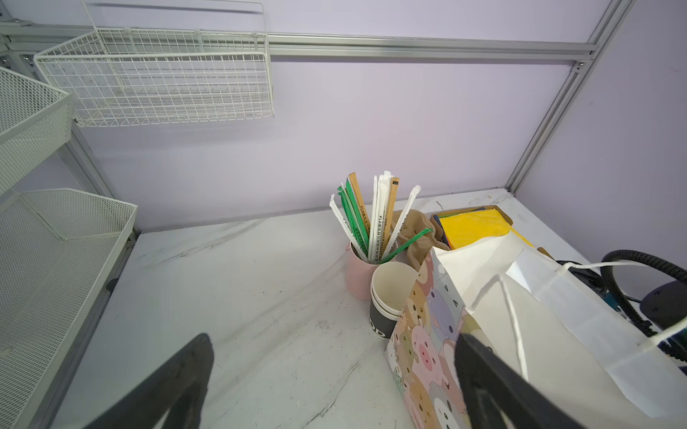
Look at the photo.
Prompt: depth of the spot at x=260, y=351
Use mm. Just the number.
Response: 426

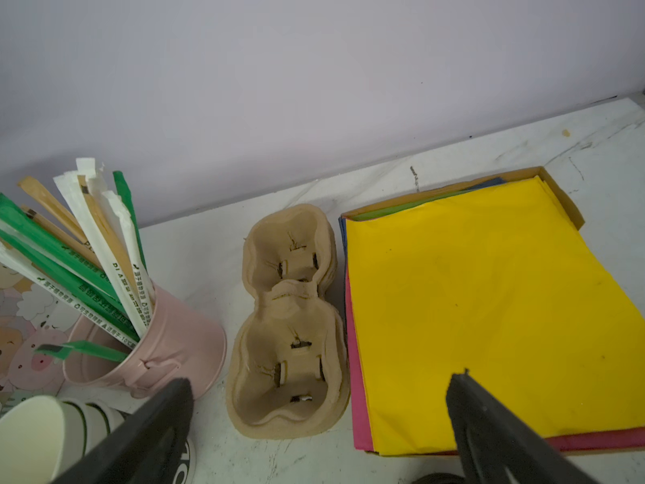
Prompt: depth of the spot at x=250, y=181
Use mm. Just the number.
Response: 472

